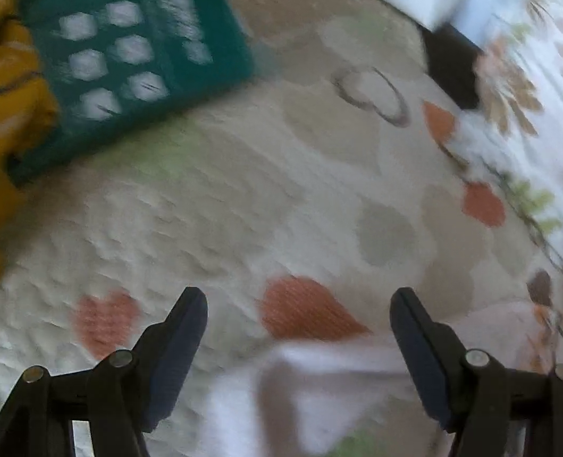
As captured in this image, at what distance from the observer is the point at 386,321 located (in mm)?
241

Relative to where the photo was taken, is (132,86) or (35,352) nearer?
(35,352)

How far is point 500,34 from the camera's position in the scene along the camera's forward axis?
36.6 centimetres

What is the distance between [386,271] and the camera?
26.6 cm

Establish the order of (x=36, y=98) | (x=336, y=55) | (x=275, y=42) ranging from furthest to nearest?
(x=336, y=55)
(x=275, y=42)
(x=36, y=98)

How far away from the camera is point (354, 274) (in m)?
0.253

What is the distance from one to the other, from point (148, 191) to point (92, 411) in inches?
7.03

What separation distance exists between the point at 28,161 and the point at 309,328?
22.6cm

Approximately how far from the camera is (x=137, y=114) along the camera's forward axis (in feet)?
0.715

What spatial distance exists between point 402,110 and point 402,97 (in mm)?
34

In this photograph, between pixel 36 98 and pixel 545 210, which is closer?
pixel 36 98

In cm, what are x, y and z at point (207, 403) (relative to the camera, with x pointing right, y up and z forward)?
(-4.5, -10.4, 17.1)

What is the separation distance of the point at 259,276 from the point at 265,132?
5.17 inches

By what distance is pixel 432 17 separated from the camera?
431mm

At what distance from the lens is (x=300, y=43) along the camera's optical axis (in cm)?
37.2

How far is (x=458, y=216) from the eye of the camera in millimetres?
340

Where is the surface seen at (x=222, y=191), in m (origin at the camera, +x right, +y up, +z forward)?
(-0.044, 0.027, 0.238)
